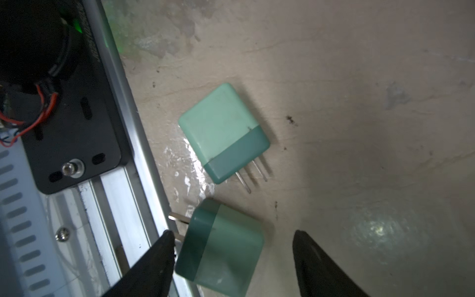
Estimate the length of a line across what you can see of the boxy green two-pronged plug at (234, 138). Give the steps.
Actual size ≈ 4.0 cm
Opposite edges: (201, 162), (257, 123)
Size in pixels = √((257 - 201)² + (162 - 123)²) = 68 px
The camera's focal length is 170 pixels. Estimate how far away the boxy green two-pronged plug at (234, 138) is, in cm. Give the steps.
Depth = focal length · actual size / size in pixels = 170 · 4.0 / 68 = 10.0 cm
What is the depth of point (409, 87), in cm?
11.4
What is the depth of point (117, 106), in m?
0.129
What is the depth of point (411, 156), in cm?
11.4
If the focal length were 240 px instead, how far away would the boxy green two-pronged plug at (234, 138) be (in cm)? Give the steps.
Depth = focal length · actual size / size in pixels = 240 · 4.0 / 68 = 14.1 cm
